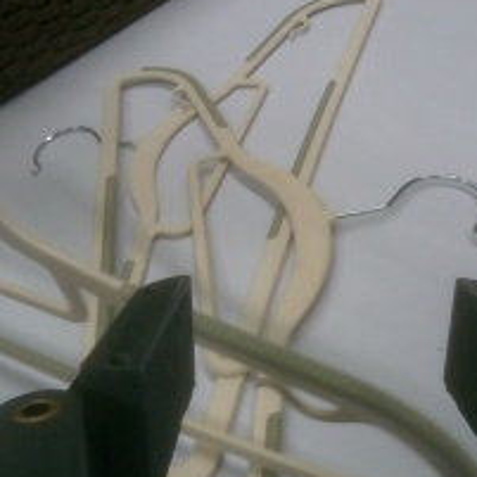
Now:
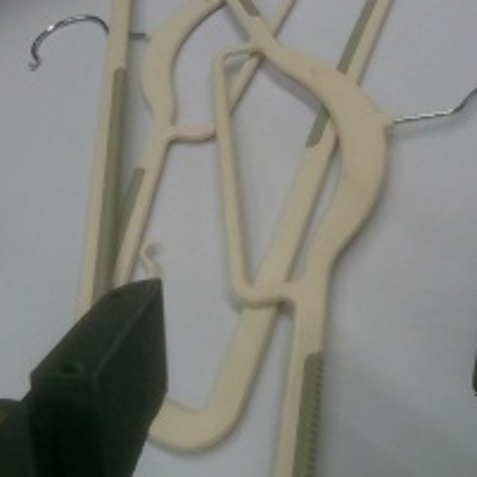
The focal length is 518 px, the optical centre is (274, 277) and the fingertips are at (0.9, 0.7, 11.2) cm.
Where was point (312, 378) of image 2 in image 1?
[273, 433]
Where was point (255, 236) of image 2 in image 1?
[226, 316]
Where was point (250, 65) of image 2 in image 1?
[219, 170]
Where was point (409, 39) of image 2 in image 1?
[349, 145]
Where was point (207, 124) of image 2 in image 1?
[185, 221]
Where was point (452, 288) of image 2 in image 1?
[386, 354]
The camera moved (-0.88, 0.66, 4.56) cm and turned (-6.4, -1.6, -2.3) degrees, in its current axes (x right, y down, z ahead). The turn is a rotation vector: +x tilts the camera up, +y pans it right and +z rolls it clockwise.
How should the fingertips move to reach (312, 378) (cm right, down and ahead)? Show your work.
Match in image 1: (273, 433)
Lens distortion: small
Corrected for the turn = (273, 433) rotated by (6.4, 1.6, 2.3) degrees = (282, 372)
Parallax in x = 282 - 312 = -30 px
Pixels from centre = 282 - 274 = 8 px
Depth = (focal length * move right - pixels from centre * move ahead) / parallax = (518 * (-0.88) - 8 * 4.56) / (-30) = (-455.84 - 36.48) / (-30) = -492.32 / (-30) = 16.4 cm
Right of the camera = (x - centre x) * depth / focal length = (312 - 274) * 16.4 / 518 = 1.2 cm
Down from the camera = (y - centre y) * depth / focal length = (378 - 277) * 16.4 / 518 = 3.2 cm
From the fingertips = (right, down, depth) - fingertips = (1.2, 3.2, 16.4) - (0.9, 0.7, 11.2) = (0.3, 2.5, 5.2) cm
Between the fingers? no
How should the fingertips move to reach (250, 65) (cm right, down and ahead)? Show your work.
Match in image 1: (219, 170)
Lens distortion: small
Corrected for the turn = (219, 170) rotated by (6.4, 1.6, 2.3) degrees = (238, 106)
Parallax in y = 106 - 65 = 41 px
Pixels from centre = 106 - 277 = -171 px
Depth = (focal length * move down - pixels from centre * move ahead) / parallax = (518 * 0.66 - (-171) * 4.56) / 41 = (341.88 - (-779.76)) / 41 = 1121.64 / 41 = 27.4 cm
Right of the camera = (x - centre x) * depth / focal length = (250 - 274) * 27.4 / 518 = -1.3 cm
Down from the camera = (y - centre y) * depth / focal length = (65 - 277) * 27.4 / 518 = -11.2 cm
From the fingertips = (right, down, depth) - fingertips = (-1.3, -11.2, 27.4) - (0.9, 0.7, 11.2) = (-2.2, -11.9, 16.2) cm
Between the fingers? no
